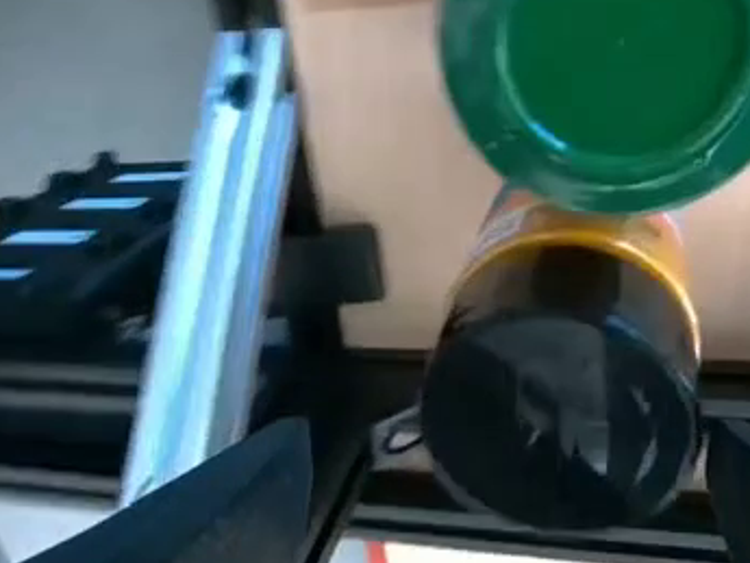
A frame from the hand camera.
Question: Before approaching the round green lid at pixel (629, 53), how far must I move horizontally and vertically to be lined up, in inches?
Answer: 0.5 right and 2.2 up

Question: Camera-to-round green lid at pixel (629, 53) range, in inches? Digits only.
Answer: 3.3

